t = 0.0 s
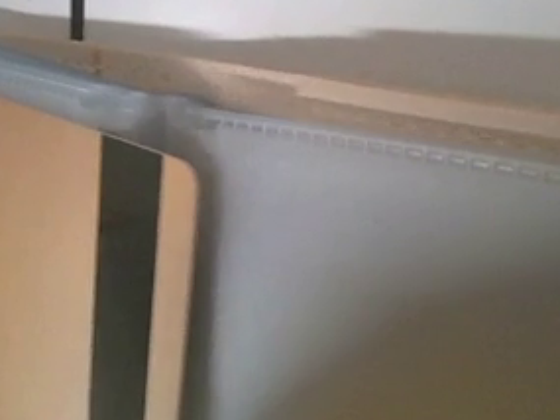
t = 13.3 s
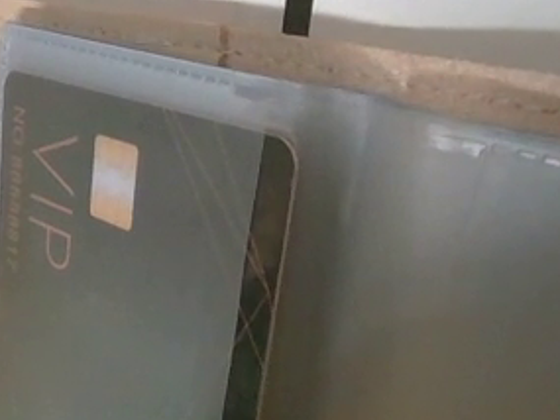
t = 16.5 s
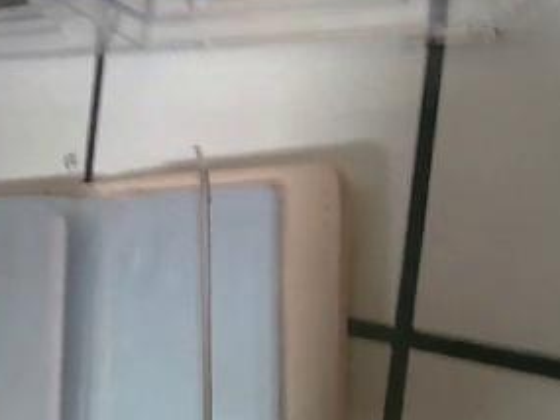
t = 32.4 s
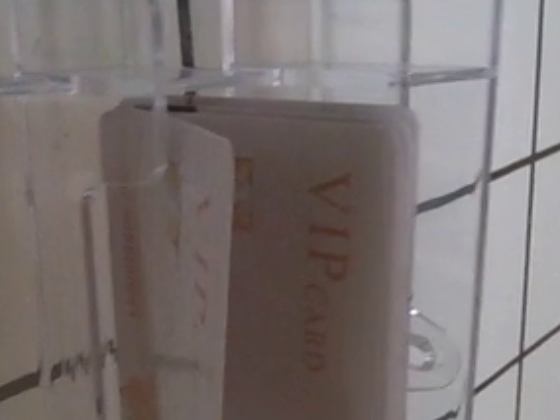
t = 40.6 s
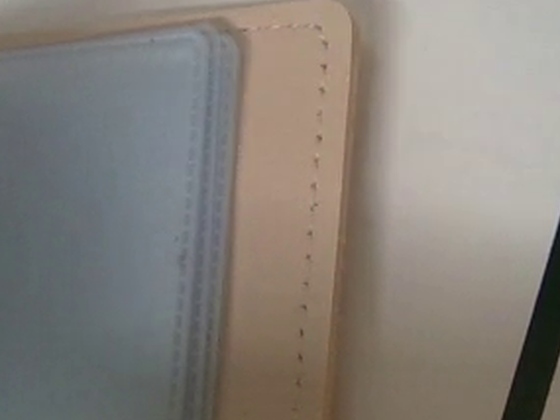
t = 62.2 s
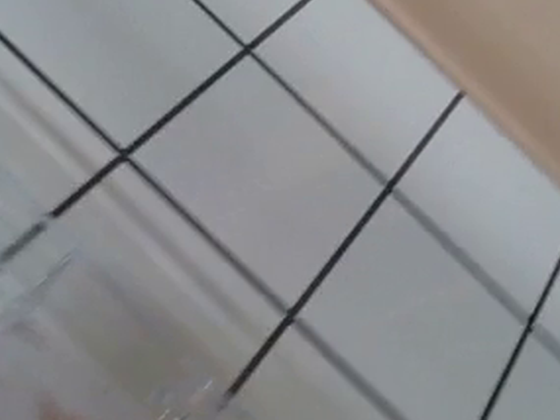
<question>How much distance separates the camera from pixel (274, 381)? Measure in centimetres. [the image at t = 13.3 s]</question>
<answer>I'd say 8.9 centimetres.</answer>
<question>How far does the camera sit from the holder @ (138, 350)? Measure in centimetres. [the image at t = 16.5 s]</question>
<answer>I'd say 18.3 centimetres.</answer>
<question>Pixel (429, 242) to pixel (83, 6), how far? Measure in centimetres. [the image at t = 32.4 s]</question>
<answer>They're about 17.6 centimetres apart.</answer>
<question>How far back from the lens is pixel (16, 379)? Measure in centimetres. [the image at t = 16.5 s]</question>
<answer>Maybe 21.0 centimetres.</answer>
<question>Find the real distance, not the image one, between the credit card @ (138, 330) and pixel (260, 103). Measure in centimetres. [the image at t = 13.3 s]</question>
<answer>Just about 3.6 centimetres.</answer>
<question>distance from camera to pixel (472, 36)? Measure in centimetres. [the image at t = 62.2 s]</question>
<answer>Depth: 46.4 centimetres.</answer>
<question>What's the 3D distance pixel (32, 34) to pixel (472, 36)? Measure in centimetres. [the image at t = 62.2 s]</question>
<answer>25.5 centimetres or so.</answer>
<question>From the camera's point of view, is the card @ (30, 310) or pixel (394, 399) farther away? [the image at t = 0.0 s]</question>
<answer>It would be the card @ (30, 310).</answer>
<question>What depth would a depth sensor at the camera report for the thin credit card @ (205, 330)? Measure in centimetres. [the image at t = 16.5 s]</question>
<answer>Roughly 17.1 centimetres.</answer>
